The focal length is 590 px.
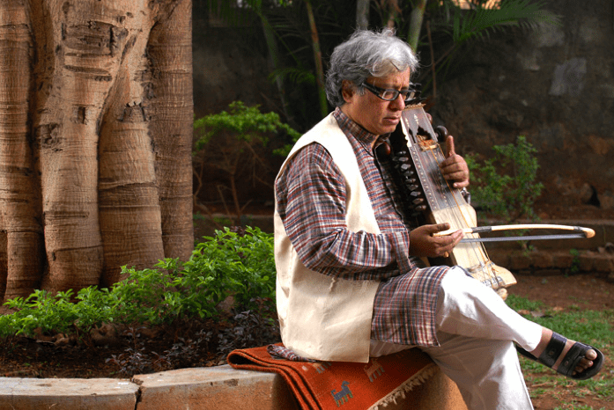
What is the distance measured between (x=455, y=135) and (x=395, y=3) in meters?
2.36

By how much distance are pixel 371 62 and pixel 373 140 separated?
361 millimetres

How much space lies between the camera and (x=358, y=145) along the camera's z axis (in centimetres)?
258

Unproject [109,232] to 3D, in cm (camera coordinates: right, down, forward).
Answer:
(-119, 17, 358)

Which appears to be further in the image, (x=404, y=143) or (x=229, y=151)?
(x=229, y=151)

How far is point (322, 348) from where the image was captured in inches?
91.8

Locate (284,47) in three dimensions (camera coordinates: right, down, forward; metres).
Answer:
(-0.32, -2.23, 8.47)

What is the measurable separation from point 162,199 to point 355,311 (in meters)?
2.00

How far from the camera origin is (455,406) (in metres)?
2.74

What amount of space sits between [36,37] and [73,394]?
247 cm

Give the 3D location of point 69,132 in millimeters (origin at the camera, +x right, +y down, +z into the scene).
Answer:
(-1370, -419, 3431)

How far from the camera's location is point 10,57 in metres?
3.64

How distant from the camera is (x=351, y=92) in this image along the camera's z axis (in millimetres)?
2557

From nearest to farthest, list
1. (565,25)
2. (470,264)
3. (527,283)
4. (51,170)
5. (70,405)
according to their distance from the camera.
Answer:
(70,405) → (470,264) → (51,170) → (527,283) → (565,25)

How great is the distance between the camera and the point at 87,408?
2.16 m

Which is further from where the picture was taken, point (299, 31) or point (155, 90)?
point (299, 31)

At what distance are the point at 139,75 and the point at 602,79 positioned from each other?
6731 millimetres

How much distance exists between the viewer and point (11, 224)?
3655 millimetres

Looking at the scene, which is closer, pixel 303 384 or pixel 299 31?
pixel 303 384

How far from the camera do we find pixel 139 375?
2.37m

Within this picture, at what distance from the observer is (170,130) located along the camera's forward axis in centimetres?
388

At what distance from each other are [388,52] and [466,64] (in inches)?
244

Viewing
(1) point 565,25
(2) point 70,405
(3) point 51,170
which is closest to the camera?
(2) point 70,405
